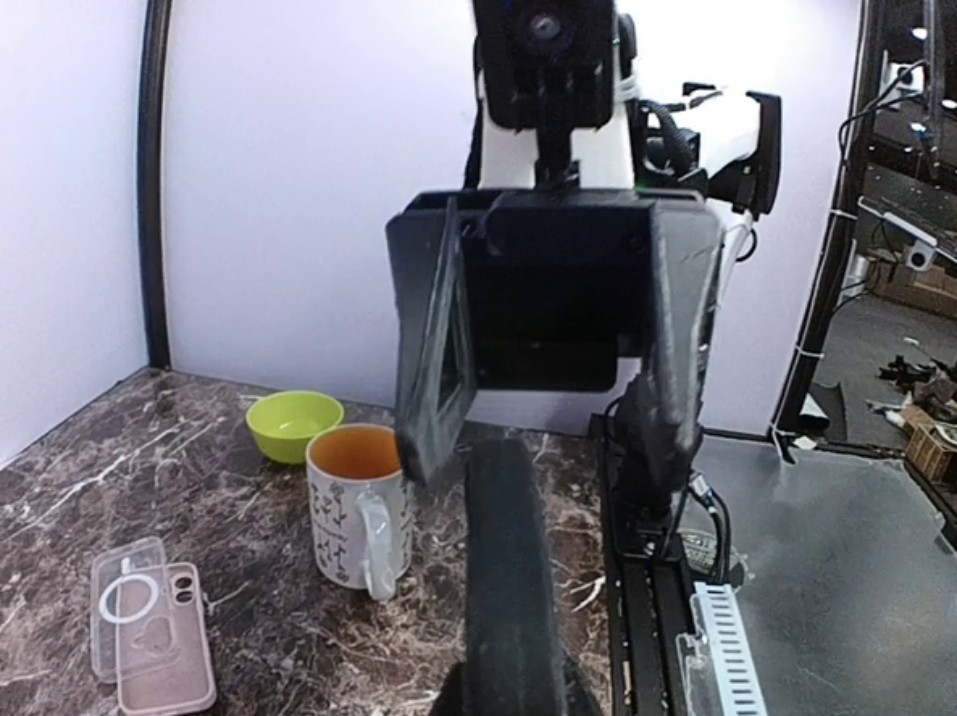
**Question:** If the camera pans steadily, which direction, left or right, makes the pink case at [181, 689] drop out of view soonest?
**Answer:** right

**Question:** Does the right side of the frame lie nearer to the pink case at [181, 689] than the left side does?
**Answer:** no

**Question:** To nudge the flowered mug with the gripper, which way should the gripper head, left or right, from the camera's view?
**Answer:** left

